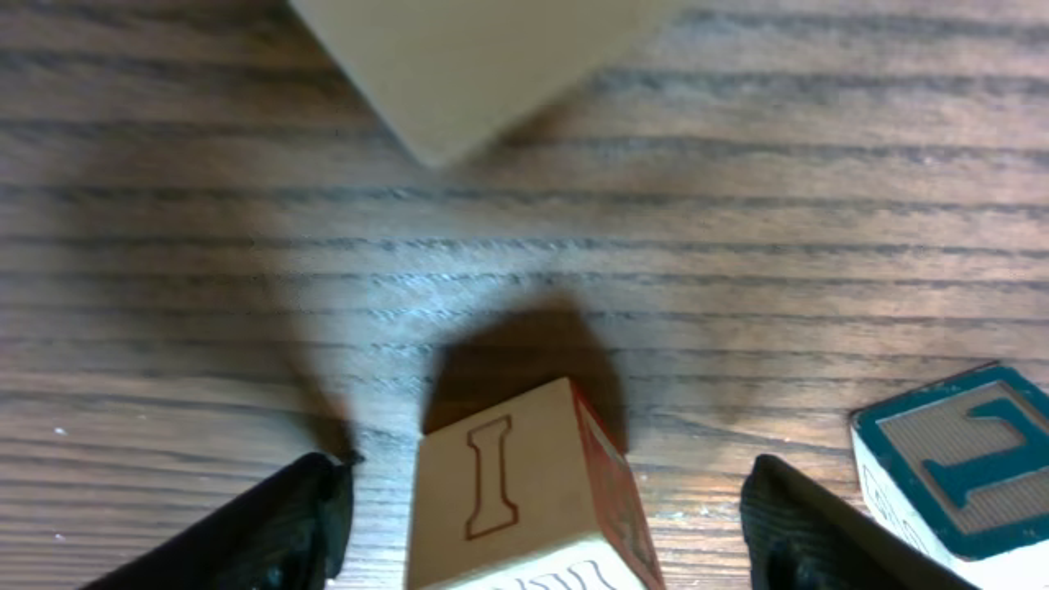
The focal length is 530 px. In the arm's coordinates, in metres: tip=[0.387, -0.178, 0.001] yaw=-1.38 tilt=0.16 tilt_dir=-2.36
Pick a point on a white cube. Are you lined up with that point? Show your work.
White cube: pixel (526, 510)
Where the gripper would land: (517, 445)
Offset right in the picture ≈ 0.000 m
Offset up in the picture ≈ 0.014 m (measured parallel to the ground, though from here the point appears below the landing spot)
Picture right, in the arm's axes = (cos(yaw), sin(yaw)) = (cos(-1.38), sin(-1.38)) = (0.190, -0.982)
Picture up, in the arm's axes = (-sin(yaw), cos(yaw)) = (0.982, 0.190)
Move = offset right × picture right + offset up × picture up = 0.000 × (0.190, -0.982) + 0.014 × (0.982, 0.190) = (0.014, 0.003) m
Goal = tip + move = (0.387, -0.178) + (0.014, 0.003) = (0.401, -0.175) m
Distance to move = √(0.014² + 0.003²) = 0.014 m
Lined up (within 0.02 m)? 0.014 < 0.02, so yes
